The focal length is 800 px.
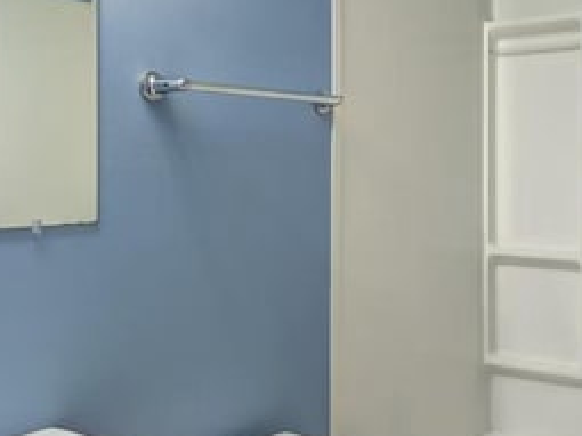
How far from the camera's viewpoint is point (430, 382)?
7.87 feet

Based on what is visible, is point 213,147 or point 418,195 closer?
point 213,147

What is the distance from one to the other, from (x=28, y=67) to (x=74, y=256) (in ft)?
1.12

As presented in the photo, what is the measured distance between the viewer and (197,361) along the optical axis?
1.74 meters

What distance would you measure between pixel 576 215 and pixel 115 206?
150 centimetres

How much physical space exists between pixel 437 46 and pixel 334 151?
0.59 m

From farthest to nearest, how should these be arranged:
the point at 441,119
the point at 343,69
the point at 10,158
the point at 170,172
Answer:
the point at 441,119
the point at 343,69
the point at 170,172
the point at 10,158

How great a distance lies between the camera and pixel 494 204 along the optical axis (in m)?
2.60

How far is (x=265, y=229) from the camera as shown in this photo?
1.86 m

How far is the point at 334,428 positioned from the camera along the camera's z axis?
2.08 m

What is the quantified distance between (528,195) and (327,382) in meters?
0.97

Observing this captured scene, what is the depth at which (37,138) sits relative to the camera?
1.43 m

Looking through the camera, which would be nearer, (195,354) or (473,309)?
(195,354)

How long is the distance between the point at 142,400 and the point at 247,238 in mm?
406

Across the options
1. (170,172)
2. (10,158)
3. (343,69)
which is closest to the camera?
(10,158)

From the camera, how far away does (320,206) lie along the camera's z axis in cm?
200

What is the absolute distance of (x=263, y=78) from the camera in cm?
183

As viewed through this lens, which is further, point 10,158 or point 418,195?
point 418,195

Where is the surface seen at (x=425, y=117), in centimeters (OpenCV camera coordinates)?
(40, -30, 233)

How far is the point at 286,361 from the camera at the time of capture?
6.36ft

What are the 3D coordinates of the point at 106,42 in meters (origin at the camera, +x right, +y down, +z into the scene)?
(-0.34, -0.33, 1.52)

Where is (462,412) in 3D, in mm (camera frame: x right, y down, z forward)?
(547, 611, 2542)

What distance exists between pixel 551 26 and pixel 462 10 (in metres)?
0.29
